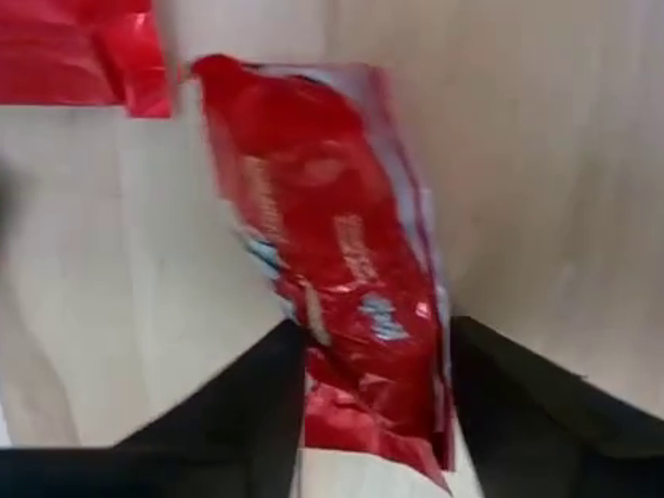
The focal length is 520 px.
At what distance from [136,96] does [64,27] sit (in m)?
0.013

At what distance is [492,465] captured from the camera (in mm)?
84

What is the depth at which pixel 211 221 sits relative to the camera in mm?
89

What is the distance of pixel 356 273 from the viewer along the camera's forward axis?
8.1 centimetres

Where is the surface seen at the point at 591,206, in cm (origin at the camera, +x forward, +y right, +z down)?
(7.7, 3.9, -0.6)

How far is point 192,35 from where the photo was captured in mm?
77

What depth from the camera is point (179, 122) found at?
0.083m

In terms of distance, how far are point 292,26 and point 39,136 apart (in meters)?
0.048

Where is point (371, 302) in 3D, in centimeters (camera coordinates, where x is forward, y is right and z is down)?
(8.4, 0.6, 0.9)

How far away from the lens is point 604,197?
0.249 feet

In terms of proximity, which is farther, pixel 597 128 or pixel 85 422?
pixel 85 422

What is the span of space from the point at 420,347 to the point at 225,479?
1.75 inches

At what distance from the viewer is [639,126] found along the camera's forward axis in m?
0.071

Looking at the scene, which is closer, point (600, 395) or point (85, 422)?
point (600, 395)

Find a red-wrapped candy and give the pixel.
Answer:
(351,275)

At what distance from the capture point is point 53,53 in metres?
0.079

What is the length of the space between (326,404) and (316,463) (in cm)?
1.9

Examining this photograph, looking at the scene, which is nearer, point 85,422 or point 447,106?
point 447,106
